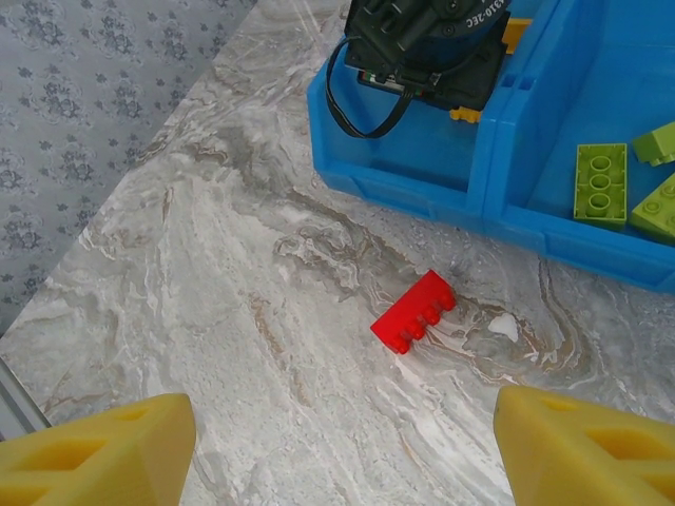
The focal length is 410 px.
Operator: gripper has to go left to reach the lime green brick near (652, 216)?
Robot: No.
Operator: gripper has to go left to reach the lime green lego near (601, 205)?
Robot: No.
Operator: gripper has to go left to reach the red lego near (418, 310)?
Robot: No.
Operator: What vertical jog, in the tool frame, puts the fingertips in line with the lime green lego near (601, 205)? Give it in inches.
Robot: Down by 0.8 in.
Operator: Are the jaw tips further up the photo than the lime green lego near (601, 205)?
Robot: No.
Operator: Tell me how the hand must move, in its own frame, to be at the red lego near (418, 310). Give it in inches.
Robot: Right by 2.2 in, down by 3.6 in, forward by 7.1 in.
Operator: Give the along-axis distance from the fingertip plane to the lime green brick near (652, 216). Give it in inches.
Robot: 7.3 in.
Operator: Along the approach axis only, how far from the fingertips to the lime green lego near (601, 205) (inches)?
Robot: 8.2 in.
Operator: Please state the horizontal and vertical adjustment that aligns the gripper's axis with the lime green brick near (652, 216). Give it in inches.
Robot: Right by 8.2 in, down by 0.9 in.
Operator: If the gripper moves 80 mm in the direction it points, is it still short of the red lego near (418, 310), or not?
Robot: Yes.
